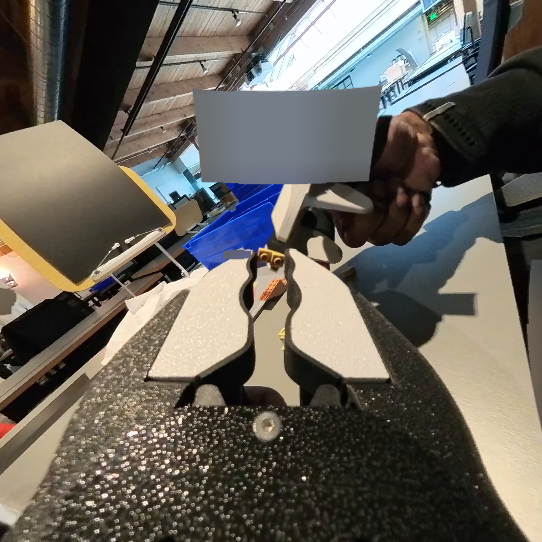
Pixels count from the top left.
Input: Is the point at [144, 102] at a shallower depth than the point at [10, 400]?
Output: no
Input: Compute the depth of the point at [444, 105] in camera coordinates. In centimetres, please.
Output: 19.9
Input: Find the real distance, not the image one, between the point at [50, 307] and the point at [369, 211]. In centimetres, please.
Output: 305.5
